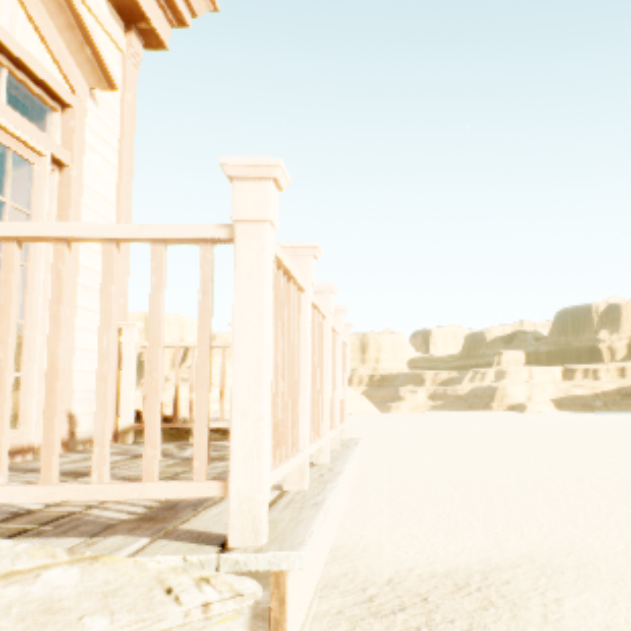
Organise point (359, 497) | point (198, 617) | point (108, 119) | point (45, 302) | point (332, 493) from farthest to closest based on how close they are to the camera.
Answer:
point (359, 497), point (108, 119), point (45, 302), point (332, 493), point (198, 617)

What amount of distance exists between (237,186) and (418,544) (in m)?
16.1

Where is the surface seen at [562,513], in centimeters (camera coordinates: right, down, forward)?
(782, 628, 1935)

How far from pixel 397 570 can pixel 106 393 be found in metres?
13.5

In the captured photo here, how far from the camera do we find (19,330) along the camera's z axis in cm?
487

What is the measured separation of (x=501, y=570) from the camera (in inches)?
532

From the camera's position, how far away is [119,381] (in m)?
6.17

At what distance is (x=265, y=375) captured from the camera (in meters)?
1.83

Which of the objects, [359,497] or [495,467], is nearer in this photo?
[359,497]

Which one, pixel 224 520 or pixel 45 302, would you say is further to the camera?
pixel 45 302

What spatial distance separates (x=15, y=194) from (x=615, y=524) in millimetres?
17780

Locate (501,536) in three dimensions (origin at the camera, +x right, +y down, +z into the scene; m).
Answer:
(5.04, 5.94, 16.78)

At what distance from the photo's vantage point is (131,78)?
255 inches

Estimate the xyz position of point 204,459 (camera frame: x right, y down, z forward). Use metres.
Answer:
(-0.28, 0.39, 1.86)

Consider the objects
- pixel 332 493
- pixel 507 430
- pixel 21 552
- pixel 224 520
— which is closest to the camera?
pixel 21 552

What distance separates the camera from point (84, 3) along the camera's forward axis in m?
5.59

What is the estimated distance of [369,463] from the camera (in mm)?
36655

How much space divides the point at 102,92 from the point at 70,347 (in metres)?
2.21

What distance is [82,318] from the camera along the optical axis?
557 cm

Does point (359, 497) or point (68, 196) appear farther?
point (359, 497)

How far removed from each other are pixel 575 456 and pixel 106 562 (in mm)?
38591

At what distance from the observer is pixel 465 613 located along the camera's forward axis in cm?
1106

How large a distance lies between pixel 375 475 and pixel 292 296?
29.7 meters
